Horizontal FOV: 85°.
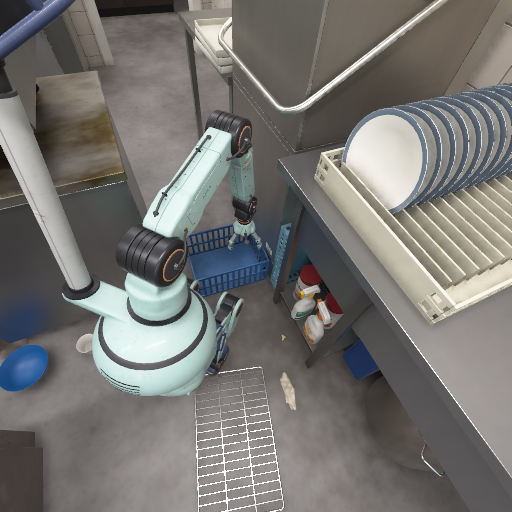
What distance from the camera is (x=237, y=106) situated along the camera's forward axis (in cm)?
129.0

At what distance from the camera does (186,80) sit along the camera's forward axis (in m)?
2.907

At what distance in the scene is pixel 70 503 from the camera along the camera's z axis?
1064mm

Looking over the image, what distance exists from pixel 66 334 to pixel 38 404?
0.313m

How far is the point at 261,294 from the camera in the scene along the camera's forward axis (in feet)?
5.236

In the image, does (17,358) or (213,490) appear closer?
(213,490)

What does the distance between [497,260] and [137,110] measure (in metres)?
2.846

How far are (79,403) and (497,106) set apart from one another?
1.779 meters

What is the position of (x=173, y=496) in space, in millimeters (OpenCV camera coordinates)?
(-321, 937, 1092)

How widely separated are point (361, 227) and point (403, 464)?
3.580ft

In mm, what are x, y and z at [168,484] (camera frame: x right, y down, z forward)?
(-347, 905, 1111)

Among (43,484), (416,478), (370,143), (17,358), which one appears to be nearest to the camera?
(370,143)

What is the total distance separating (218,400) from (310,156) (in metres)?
1.110

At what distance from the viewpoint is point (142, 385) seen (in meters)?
0.684

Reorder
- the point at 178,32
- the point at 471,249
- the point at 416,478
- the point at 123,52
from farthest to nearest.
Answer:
the point at 178,32
the point at 123,52
the point at 416,478
the point at 471,249

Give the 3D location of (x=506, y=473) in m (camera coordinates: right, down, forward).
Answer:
(0.420, 0.364, 0.470)

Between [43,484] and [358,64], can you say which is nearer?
[358,64]

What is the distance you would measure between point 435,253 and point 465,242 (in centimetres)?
8.1

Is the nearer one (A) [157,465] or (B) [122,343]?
(B) [122,343]

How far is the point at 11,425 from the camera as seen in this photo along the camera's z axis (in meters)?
1.189

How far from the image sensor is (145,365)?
67.6 cm

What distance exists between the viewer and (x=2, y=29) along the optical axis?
0.376 m

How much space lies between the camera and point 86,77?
115.3 centimetres
